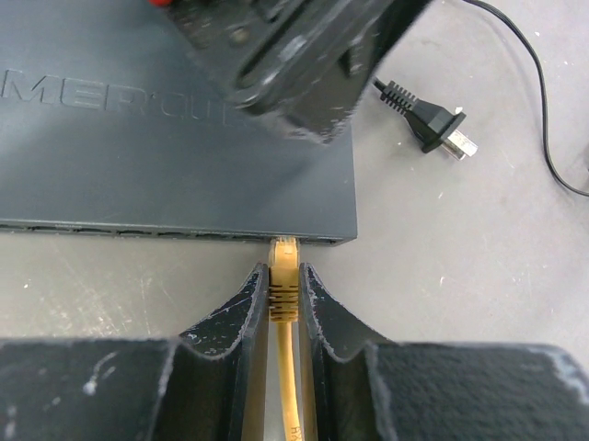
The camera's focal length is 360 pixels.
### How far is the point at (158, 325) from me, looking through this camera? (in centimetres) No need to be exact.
15

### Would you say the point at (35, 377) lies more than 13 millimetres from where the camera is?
Yes

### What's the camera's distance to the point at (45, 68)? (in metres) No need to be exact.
0.13

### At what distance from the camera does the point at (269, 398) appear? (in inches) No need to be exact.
6

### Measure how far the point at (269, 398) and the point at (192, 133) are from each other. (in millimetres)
114

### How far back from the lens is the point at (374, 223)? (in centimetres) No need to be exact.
18

